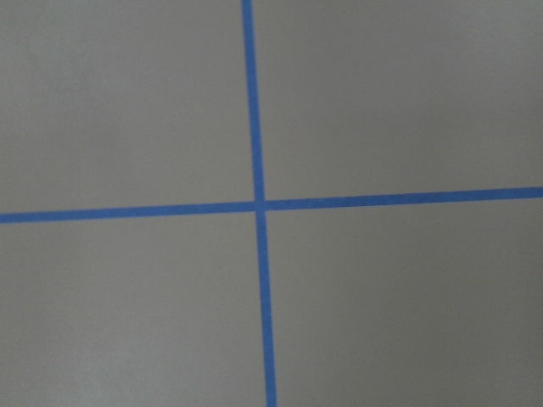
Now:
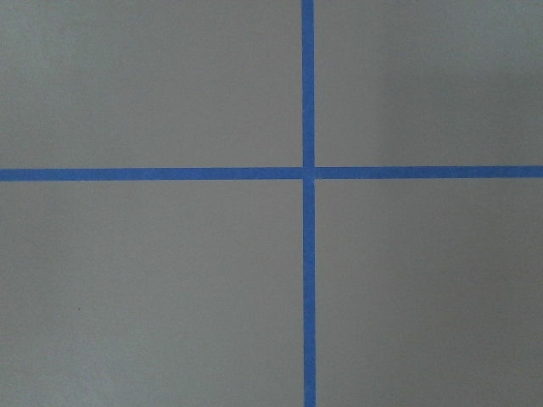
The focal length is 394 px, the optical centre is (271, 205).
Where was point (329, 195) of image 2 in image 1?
[279, 224]
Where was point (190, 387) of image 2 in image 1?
[169, 392]
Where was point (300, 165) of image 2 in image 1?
[253, 200]
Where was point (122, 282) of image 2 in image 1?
[108, 305]
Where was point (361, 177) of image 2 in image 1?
[305, 208]
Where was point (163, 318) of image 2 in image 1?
[143, 334]
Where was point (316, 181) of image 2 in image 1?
[266, 212]
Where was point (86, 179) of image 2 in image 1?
[74, 219]
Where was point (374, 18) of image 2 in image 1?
[310, 68]
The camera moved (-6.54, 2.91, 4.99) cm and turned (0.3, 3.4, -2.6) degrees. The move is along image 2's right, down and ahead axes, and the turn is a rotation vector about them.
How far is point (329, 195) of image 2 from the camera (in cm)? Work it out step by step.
Same point in image 1: (279, 224)
Lens distortion: small
Without the rotation = (279, 224) rotated by (-0.3, -3.4, 2.6) degrees = (255, 226)
Parallax in x = 255 - 329 = -74 px
Pixels from centre = 255 - 271 = -16 px
Depth = (focal length * move right - pixels from centre * move ahead) / parallax = (394 * (-6.54) - (-16) * 4.99) / (-74) = (-2576.76 - (-79.84)) / (-74) = -2496.92 / (-74) = 33.7 cm
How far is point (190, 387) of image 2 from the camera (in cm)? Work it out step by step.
Same point in image 1: (169, 392)
Lens distortion: small
Without the rotation = (169, 392) rotated by (-0.3, -3.4, 2.6) degrees = (135, 392)
Parallax in x = 135 - 190 = -55 px
Pixels from centre = 135 - 271 = -136 px
Depth = (focal length * move right - pixels from centre * move ahead) / parallax = (394 * (-6.54) - (-136) * 4.99) / (-55) = (-2576.76 - (-678.64)) / (-55) = -1898.12 / (-55) = 34.5 cm
